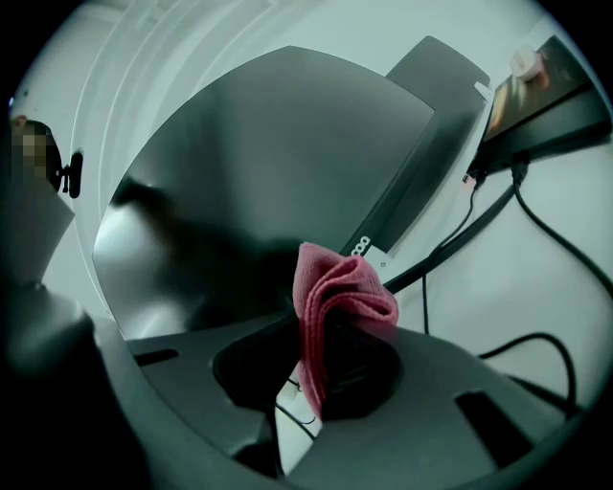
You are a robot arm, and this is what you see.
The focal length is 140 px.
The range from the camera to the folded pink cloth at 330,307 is 96 mm.
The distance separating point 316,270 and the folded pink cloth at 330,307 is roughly 29 mm.
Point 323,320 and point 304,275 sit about 35 mm from each other.
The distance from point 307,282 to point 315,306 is 18 mm.
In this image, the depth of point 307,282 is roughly 102 mm.
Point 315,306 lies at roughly 93 mm from the camera.
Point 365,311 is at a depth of 92 mm.
